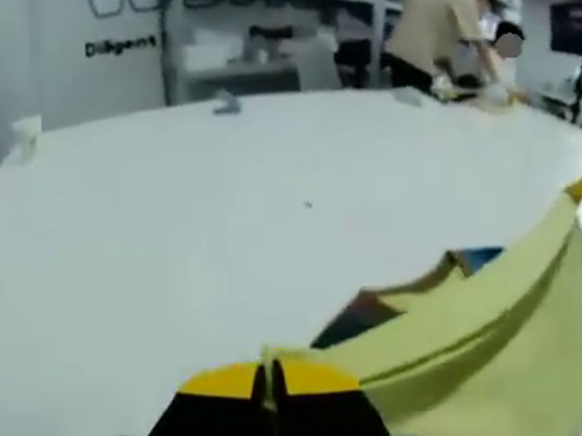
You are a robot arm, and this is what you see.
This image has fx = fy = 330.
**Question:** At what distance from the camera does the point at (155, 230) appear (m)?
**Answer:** 0.33 m from the camera.

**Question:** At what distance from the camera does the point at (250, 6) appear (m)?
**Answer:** 2.28 m from the camera.

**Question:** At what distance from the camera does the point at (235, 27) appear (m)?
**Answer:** 2.31 m from the camera.

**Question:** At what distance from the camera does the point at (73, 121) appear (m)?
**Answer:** 1.96 m from the camera.

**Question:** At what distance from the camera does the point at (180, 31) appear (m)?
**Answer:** 1.61 m from the camera.

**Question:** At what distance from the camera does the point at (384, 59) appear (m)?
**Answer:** 2.37 m from the camera.

